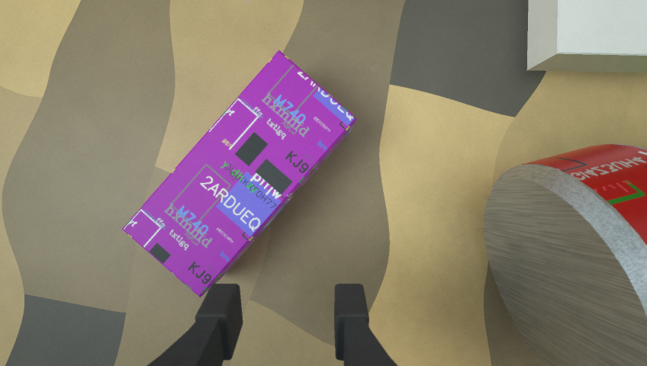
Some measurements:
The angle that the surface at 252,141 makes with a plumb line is 90°.
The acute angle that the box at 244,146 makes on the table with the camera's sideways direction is 49°.
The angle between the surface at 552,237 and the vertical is 0°.
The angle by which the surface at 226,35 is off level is 0°.
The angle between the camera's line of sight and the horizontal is 90°.
